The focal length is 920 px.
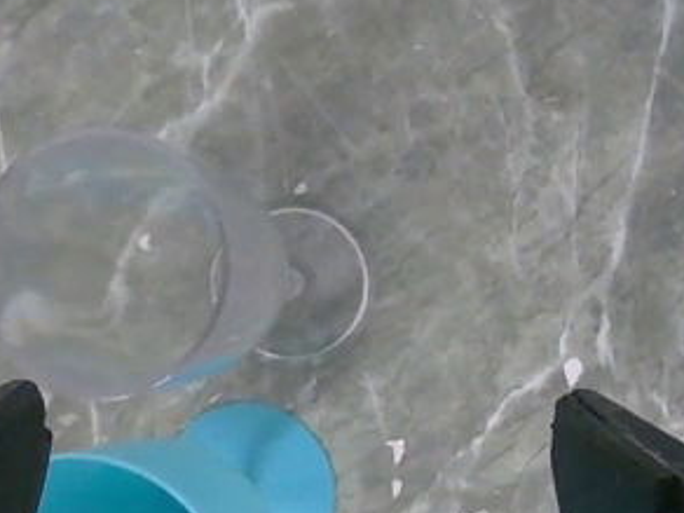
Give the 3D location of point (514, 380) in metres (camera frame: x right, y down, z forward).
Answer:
(0.070, 0.050, 0.372)

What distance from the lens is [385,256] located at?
1.253ft

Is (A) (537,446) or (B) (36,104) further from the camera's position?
(B) (36,104)

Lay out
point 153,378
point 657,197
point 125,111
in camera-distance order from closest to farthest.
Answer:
1. point 153,378
2. point 657,197
3. point 125,111

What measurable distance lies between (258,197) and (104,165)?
20.2cm

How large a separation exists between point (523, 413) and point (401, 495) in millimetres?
60

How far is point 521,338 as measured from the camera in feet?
1.224

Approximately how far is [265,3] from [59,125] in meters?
0.104

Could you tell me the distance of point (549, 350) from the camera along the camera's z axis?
371mm

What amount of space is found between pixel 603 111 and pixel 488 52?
52 millimetres

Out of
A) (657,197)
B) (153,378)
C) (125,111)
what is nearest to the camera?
(153,378)

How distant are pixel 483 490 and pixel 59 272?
23.0cm

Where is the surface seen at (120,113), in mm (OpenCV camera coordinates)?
(-96, -61, 400)

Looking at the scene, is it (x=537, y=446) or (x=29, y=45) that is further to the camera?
(x=29, y=45)

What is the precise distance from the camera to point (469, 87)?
38.1 centimetres

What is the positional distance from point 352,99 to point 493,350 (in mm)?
119

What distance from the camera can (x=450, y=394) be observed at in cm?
37.5

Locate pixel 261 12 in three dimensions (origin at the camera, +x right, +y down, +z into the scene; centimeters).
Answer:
(-3.4, -10.3, 39.4)

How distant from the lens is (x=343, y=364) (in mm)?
382

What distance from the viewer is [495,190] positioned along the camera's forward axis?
377 mm

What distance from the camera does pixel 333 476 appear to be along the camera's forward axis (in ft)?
1.246

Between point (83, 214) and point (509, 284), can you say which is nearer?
point (83, 214)

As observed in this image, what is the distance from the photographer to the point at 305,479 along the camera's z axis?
379mm
